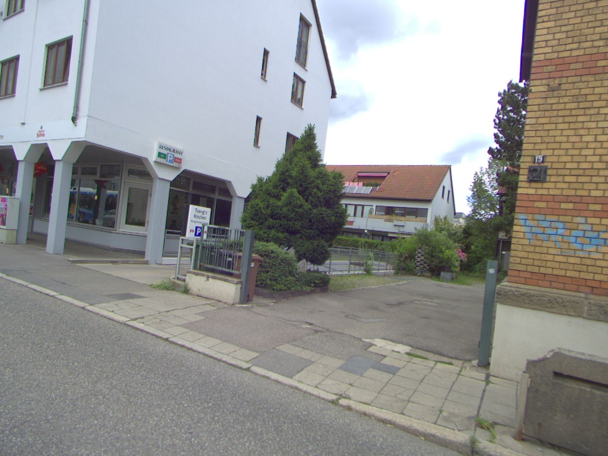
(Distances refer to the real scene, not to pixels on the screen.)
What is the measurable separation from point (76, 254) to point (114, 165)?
3779 mm

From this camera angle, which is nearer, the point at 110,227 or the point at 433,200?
the point at 110,227

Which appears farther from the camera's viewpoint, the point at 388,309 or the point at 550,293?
the point at 388,309

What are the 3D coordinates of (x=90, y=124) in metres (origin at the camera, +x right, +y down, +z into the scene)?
(-5.72, -2.66, 9.98)

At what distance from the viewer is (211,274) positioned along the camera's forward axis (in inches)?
295

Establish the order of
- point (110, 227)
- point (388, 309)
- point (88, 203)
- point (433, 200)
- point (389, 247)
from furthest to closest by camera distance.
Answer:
point (433, 200) → point (389, 247) → point (88, 203) → point (110, 227) → point (388, 309)

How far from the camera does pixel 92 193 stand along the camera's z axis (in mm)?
22195

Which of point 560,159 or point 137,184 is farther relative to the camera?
point 137,184

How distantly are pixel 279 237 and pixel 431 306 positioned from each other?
437 cm

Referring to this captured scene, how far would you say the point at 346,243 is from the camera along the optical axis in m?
35.2

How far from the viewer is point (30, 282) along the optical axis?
23.5 feet

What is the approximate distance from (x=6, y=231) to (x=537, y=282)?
45.0 ft

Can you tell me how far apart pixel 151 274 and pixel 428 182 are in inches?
1289

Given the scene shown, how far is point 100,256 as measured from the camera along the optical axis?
454 inches

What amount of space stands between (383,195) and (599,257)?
33.4 meters

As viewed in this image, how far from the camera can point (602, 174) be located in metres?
4.40

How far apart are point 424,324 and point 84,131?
31.5ft

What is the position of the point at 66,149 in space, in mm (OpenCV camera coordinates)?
(-6614, -2096, 10327)

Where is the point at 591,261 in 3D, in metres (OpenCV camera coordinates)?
(3.30, 0.37, 4.39)

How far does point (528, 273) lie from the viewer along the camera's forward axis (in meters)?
4.68

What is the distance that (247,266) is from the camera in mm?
6972

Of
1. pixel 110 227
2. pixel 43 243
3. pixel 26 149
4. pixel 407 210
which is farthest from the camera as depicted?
pixel 407 210

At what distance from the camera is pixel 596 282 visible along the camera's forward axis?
14.3 ft
